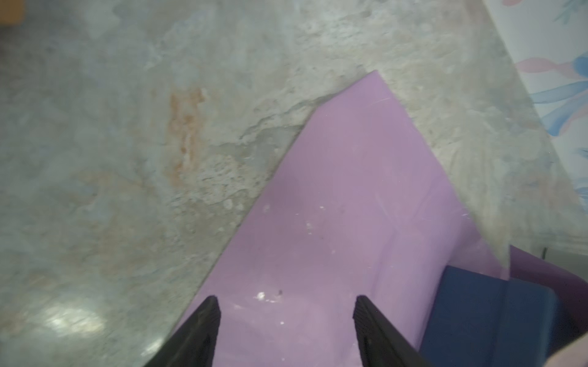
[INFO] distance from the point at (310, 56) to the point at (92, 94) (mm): 141
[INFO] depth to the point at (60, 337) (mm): 96
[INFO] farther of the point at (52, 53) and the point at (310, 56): point at (310, 56)
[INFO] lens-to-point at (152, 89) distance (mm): 116
